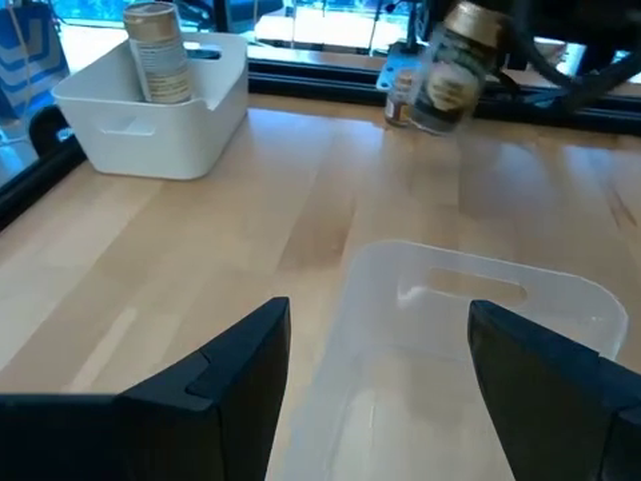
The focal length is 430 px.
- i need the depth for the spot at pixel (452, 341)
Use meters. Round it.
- 0.29 m
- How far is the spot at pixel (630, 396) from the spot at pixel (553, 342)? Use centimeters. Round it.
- 2 cm
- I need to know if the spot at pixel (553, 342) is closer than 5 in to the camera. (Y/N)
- Y
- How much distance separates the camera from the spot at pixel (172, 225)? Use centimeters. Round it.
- 38 cm
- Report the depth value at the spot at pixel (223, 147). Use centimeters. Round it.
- 46 cm
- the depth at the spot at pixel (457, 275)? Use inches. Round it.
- 13 in
